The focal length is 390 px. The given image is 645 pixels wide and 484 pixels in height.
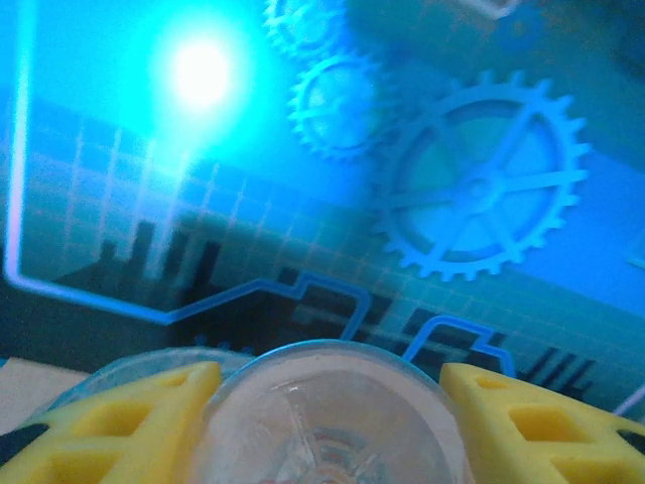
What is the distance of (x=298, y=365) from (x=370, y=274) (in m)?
0.483

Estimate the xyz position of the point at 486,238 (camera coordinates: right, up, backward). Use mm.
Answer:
(229, 4, -548)

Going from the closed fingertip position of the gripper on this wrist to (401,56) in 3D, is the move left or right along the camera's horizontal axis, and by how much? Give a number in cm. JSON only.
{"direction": "right", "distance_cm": 8.5}

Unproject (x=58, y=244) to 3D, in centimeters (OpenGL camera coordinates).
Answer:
(-33.9, -0.4, -50.0)

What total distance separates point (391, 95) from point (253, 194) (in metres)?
0.201

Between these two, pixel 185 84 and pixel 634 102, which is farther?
pixel 634 102

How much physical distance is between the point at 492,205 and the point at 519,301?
0.185 meters

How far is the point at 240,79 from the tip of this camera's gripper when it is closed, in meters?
0.403

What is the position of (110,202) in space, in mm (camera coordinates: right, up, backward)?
(-261, 48, -479)

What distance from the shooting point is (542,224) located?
543mm

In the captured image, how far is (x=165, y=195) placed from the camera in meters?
0.481

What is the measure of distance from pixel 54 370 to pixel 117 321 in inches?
5.46

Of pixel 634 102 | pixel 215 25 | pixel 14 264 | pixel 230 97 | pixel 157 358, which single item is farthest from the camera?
pixel 14 264

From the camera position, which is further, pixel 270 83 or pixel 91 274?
pixel 91 274

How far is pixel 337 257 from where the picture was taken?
1.784 ft

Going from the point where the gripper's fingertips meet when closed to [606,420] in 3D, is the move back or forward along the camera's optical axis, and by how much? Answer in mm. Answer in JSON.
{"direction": "back", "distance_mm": 29}

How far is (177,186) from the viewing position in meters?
0.476

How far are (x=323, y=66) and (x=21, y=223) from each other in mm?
415

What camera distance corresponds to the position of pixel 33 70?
40.3cm

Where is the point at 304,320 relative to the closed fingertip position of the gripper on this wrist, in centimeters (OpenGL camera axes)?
(-2.8, -8.4, -49.9)

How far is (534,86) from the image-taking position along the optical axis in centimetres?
45.2

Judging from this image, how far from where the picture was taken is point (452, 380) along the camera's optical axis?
3.32 inches

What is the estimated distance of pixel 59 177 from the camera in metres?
0.459

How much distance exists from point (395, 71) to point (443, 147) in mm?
111

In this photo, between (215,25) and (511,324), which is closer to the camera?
(215,25)

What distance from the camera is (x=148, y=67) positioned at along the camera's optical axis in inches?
16.15

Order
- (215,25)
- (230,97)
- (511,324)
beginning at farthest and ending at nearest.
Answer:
(511,324) → (230,97) → (215,25)
